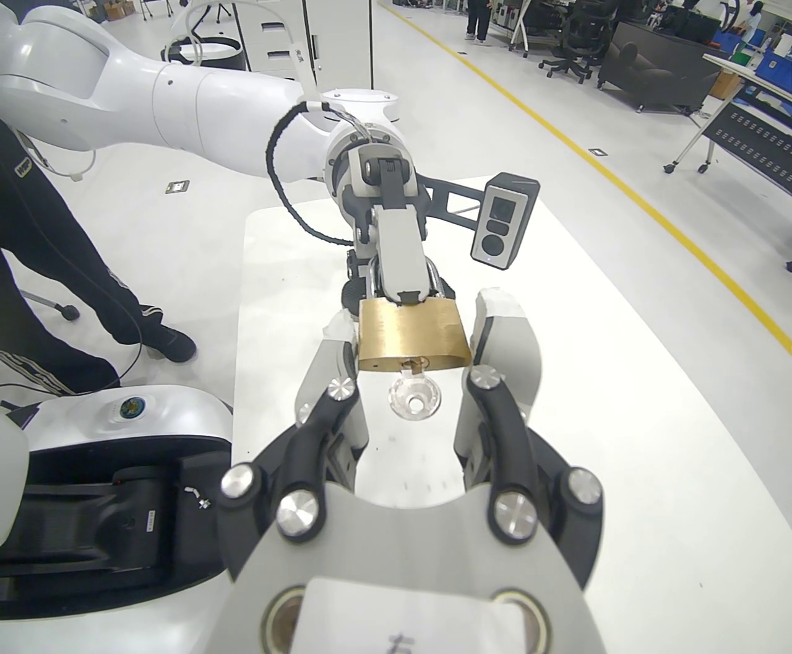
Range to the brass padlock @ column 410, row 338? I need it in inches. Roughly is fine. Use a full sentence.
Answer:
In this image, the depth of the brass padlock @ column 410, row 338 is roughly 5 inches.
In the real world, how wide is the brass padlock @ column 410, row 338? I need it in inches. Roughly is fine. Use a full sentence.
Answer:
The span of the brass padlock @ column 410, row 338 from edge to edge is 1 inch.
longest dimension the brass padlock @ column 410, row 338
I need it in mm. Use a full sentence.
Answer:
From one end to the other, the brass padlock @ column 410, row 338 is roughly 46 millimeters.
